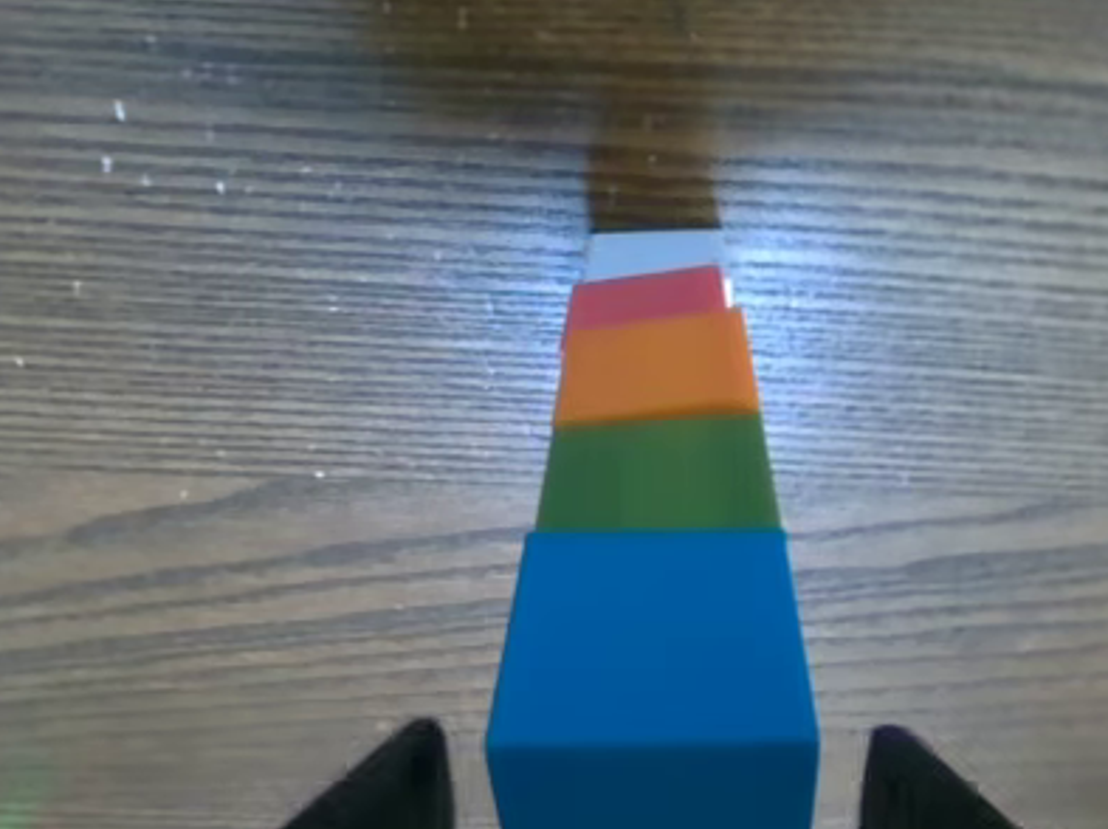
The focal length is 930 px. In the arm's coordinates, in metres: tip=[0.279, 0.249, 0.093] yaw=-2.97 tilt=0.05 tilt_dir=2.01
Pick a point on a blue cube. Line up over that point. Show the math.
Blue cube: at (652, 731)
Where the gripper would land: (661, 769)
Offset right in the picture ≈ -0.001 m
Offset up in the picture ≈ 0.020 m
Picture right, in the arm's axes = (cos(yaw), sin(yaw)) = (cos(-2.97), sin(-2.97)) = (-0.985, -0.171)
Picture up, in the arm's axes = (-sin(yaw), cos(yaw)) = (0.171, -0.985)
Move = offset right × picture right + offset up × picture up = -0.001 × (-0.985, -0.171) + 0.020 × (0.171, -0.985) = (0.004, -0.020) m
Target = tip + move = (0.279, 0.249) + (0.004, -0.020) = (0.283, 0.229) m
Length of the move = √(0.004² + (-0.020)²) = 0.02040 m
Lined up before moving (within 0.02 m)? 0.02040 ≥ 0.02, so no
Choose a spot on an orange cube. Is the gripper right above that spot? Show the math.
Orange cube: at (652, 367)
Where the gripper would land: (661, 769)
Offset right in the picture ≈ -0.002 m
Offset up in the picture ≈ 0.026 m
Picture right, in the arm's axes = (cos(yaw), sin(yaw)) = (cos(-2.97), sin(-2.97)) = (-0.985, -0.171)
Picture up, in the arm's axes = (-sin(yaw), cos(yaw)) = (0.171, -0.985)
Move = offset right × picture right + offset up × picture up = -0.002 × (-0.985, -0.171) + 0.026 × (0.171, -0.985) = (0.006, -0.025) m
Target = tip + move = (0.279, 0.249) + (0.006, -0.025) = (0.285, 0.224) m
Length of the move = √(0.006² + (-0.025)²) = 0.026 m
Lined up (within 0.02 m)? 0.026 ≥ 0.02, so no
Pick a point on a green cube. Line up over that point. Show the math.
Green cube: at (658, 475)
Where the gripper would land: (661, 769)
Offset right in the picture ≈ -0.001 m
Offset up in the picture ≈ 0.025 m
Picture right, in the arm's axes = (cos(yaw), sin(yaw)) = (cos(-2.97), sin(-2.97)) = (-0.985, -0.171)
Picture up, in the arm's axes = (-sin(yaw), cos(yaw)) = (0.171, -0.985)
Move = offset right × picture right + offset up × picture up = -0.001 × (-0.985, -0.171) + 0.025 × (0.171, -0.985) = (0.005, -0.024) m
Target = tip + move = (0.279, 0.249) + (0.005, -0.024) = (0.284, 0.225) m
Length of the move = √(0.005² + (-0.024)²) = 0.025 m
Lined up before moving (within 0.02 m)? 0.025 ≥ 0.02, so no
